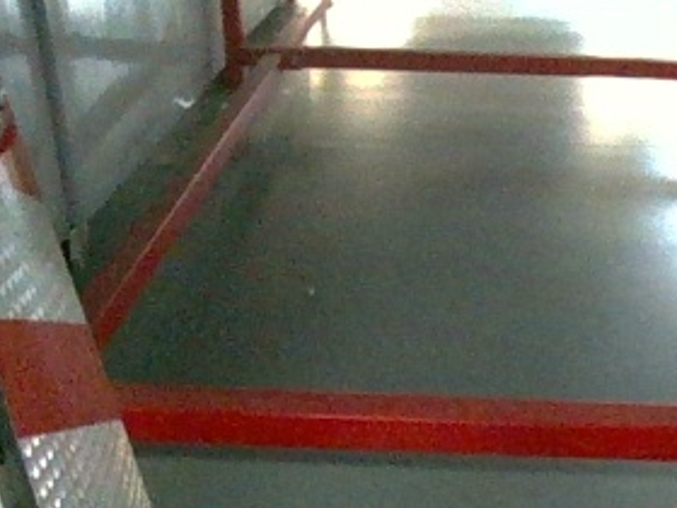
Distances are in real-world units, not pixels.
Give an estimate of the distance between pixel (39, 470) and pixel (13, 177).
Estimated: 0.13 m.
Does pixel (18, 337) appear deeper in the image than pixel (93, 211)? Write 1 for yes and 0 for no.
0
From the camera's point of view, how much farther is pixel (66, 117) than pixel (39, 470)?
0.86 m.
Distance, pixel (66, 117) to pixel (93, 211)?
Approximately 0.14 m.
